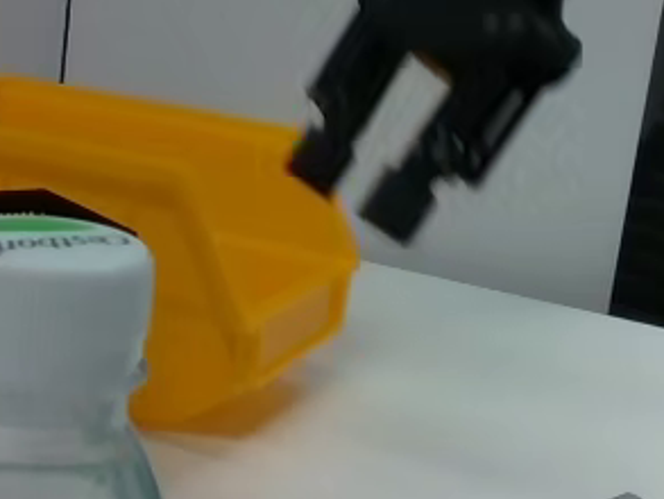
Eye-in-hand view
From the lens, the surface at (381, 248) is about 37.1 in away.
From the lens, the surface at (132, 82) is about 37.6 in away.
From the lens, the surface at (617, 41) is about 34.4 in away.
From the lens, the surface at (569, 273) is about 36.1 in away.
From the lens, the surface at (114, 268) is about 7.5 in away.
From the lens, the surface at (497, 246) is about 36.4 in away.
